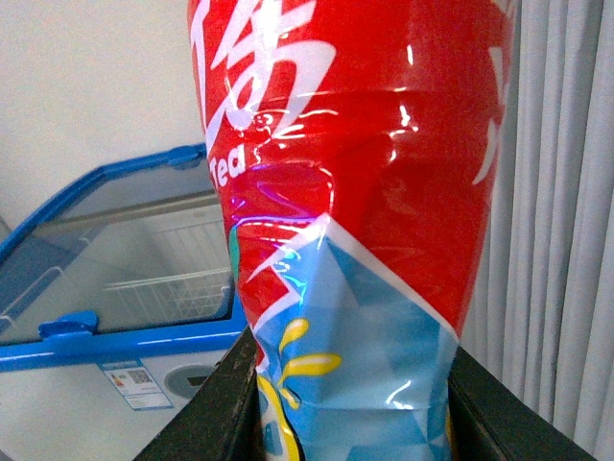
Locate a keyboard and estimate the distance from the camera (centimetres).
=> Can't see any keyboard.
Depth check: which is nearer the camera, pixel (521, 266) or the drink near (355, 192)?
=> drink near (355, 192)
